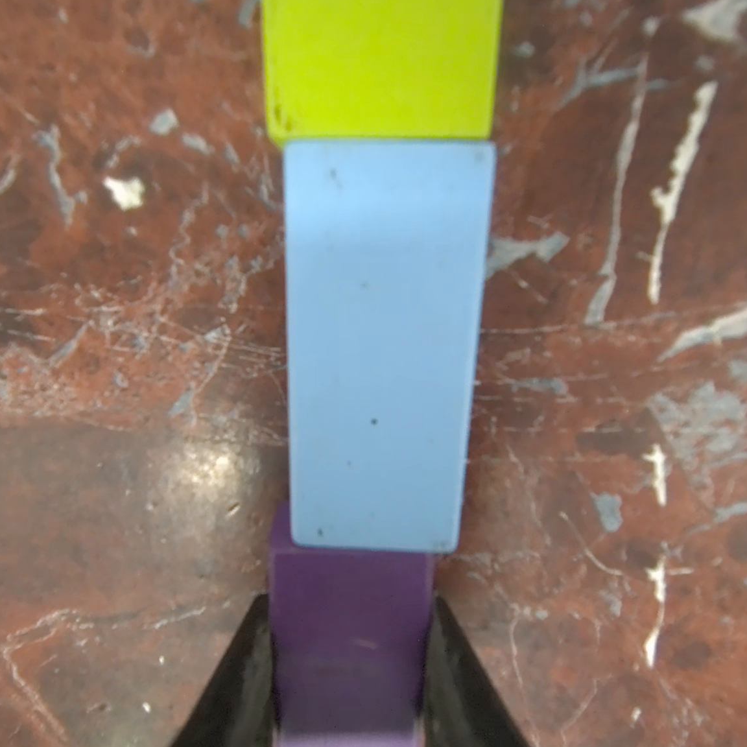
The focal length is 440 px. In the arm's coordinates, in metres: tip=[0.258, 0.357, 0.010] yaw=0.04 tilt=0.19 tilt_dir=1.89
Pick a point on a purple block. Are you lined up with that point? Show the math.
Purple block: at (349, 600)
Spot straight below the gripper: (349, 611)
Offset right in the image ≈ 0.001 m
Offset up in the image ≈ 0.015 m
Image right, in the arm's axes = (cos(yaw), sin(yaw)) = (cos(0.04), sin(0.04)) = (0.999, 0.040)
Image up, in the arm's axes = (-sin(yaw), cos(yaw)) = (-0.040, 0.999)
Move = offset right × image right + offset up × image up = 0.001 × (0.999, 0.040) + 0.015 × (-0.040, 0.999) = (0.000, 0.015) m
Goal = tip + move = (0.258, 0.357) + (0.000, 0.015) = (0.258, 0.372) m
Distance to move = √(0.000² + 0.015²) = 0.015 m
Lined up (within 0.02 m)? 0.015 < 0.02, so yes
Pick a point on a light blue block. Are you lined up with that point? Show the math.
Light blue block: at (388, 203)
Spot straight below the gripper: (349, 611)
Offset right in the image ≈ 0.006 m
Offset up in the image ≈ 0.078 m
Image right, in the arm's axes = (cos(yaw), sin(yaw)) = (cos(0.04), sin(0.04)) = (0.999, 0.040)
Image up, in the arm's axes = (-sin(yaw), cos(yaw)) = (-0.040, 0.999)
Move = offset right × image right + offset up × image up = 0.006 × (0.999, 0.040) + 0.078 × (-0.040, 0.999) = (0.003, 0.078) m
Goal = tip + move = (0.258, 0.357) + (0.003, 0.078) = (0.261, 0.435) m
Distance to move = √(0.003² + 0.078²) = 0.078 m
Lined up (within 0.02 m)? 0.078 ≥ 0.02, so no
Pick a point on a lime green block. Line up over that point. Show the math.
Lime green block: at (379, 43)
Spot straight below the gripper: (349, 611)
Offset right in the image ≈ 0.004 m
Offset up in the image ≈ 0.096 m
Image right, in the arm's axes = (cos(yaw), sin(yaw)) = (cos(0.04), sin(0.04)) = (0.999, 0.040)
Image up, in the arm's axes = (-sin(yaw), cos(yaw)) = (-0.040, 0.999)
Move = offset right × image right + offset up × image up = 0.004 × (0.999, 0.040) + 0.096 × (-0.040, 0.999) = (0.000, 0.096) m
Goal = tip + move = (0.258, 0.357) + (0.000, 0.096) = (0.258, 0.453) m
Distance to move = √(0.000² + 0.096²) = 0.096 m
Lined up to begin with (within 0.02 m)? 0.096 ≥ 0.02, so no
